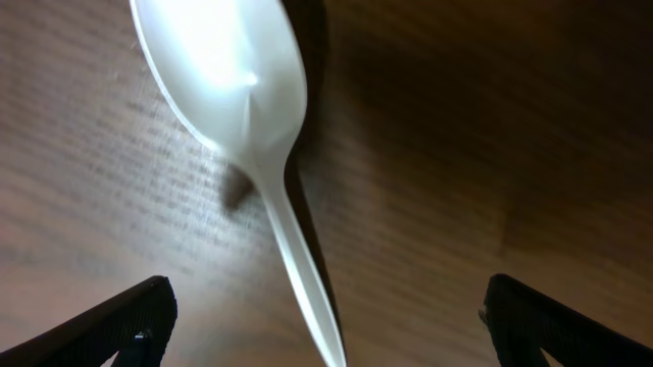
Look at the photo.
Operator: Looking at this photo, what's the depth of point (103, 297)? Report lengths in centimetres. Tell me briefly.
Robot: Depth: 14.0 centimeters.
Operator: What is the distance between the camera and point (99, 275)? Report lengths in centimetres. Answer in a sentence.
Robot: Its depth is about 13.4 centimeters.
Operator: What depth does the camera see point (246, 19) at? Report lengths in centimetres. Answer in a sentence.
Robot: I'd estimate 8.2 centimeters.
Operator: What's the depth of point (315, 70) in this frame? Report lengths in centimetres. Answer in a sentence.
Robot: It's roughly 9.1 centimeters from the lens.
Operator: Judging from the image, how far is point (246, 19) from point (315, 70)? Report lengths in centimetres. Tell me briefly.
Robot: Close to 2.2 centimeters.
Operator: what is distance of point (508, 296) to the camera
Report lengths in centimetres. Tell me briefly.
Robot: Looks like 8.4 centimeters.
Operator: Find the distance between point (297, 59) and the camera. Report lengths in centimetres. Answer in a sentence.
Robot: It's 8.4 centimeters away.
